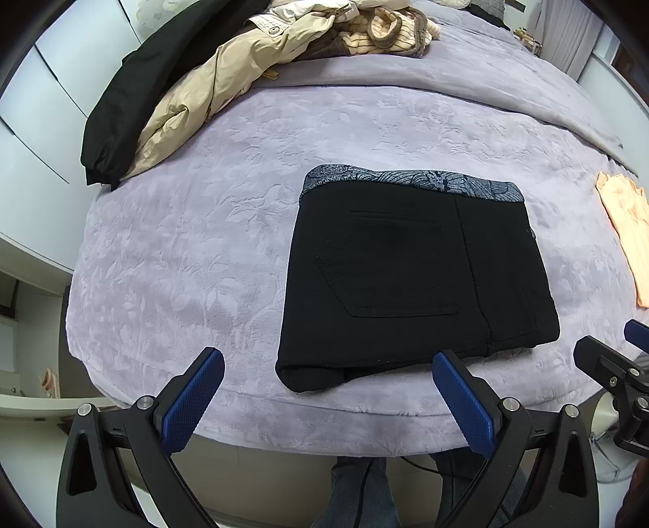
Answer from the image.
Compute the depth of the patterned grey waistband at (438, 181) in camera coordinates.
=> 22.5 cm
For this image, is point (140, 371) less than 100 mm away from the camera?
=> Nope
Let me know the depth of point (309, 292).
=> 19.7 cm
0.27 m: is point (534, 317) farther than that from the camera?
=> Nope
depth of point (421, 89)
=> 34.8 cm
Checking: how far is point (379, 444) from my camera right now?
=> 19.8 cm
